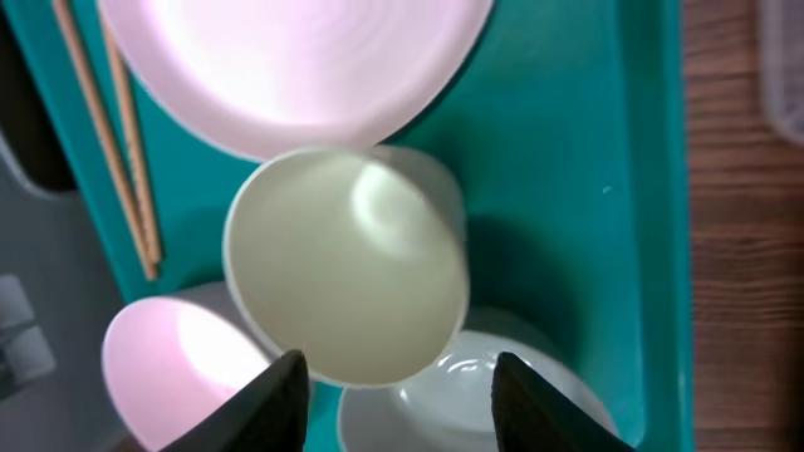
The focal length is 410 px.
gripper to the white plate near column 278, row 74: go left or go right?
Measured against the claw, the white plate near column 278, row 74 lies left.

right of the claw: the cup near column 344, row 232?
No.

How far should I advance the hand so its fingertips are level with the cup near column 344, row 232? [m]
The remaining forward travel before the fingers are even with the cup near column 344, row 232 is 0.097 m.

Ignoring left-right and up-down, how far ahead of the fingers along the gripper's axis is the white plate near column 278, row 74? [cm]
The forward offset of the white plate near column 278, row 74 from the gripper's fingertips along the tool axis is 13.4 cm.

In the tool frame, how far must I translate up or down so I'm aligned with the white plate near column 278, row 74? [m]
The TCP, moving up or down in gripper coordinates to center on the white plate near column 278, row 74, needs to go 0.056 m up.

